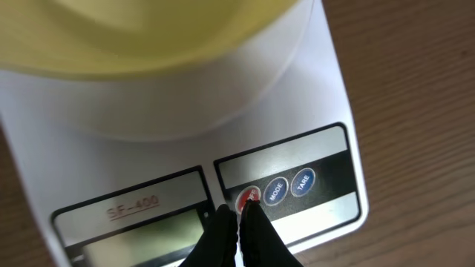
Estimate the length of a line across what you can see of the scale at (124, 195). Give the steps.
True size ≈ 15.0 cm
Opposite edges: (25, 191), (351, 114)
Apparent size = √((351 − 25)² + (191 − 114)²) = 335 px
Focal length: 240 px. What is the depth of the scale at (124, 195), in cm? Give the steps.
Depth = focal length × true size / apparent size = 240 × 15.0 / 335 = 10.7 cm
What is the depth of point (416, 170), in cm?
15.1
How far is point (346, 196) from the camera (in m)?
0.125
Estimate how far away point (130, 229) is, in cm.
10.8
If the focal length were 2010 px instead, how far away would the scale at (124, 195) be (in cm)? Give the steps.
Depth = focal length × true size / apparent size = 2010 × 15.0 / 335 = 90.0 cm
